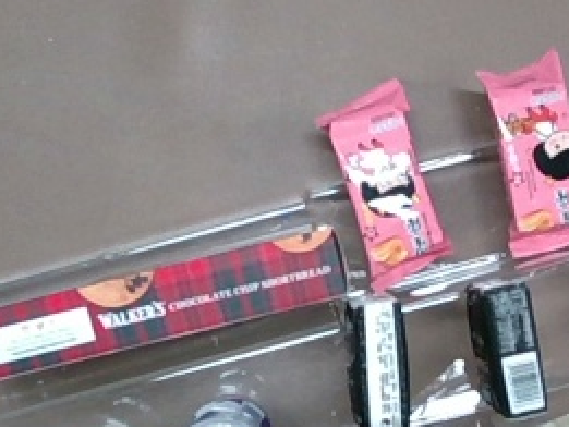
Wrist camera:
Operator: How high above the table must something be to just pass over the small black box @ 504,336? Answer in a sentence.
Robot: Its top is 5.7 in up.
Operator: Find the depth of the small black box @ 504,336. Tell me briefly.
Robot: 18.1 in.
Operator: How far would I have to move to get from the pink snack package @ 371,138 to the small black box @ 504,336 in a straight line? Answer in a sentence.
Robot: My estimate is 6.1 in.
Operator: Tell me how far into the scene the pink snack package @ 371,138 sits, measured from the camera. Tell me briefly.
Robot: Somewhere near 20.6 in.
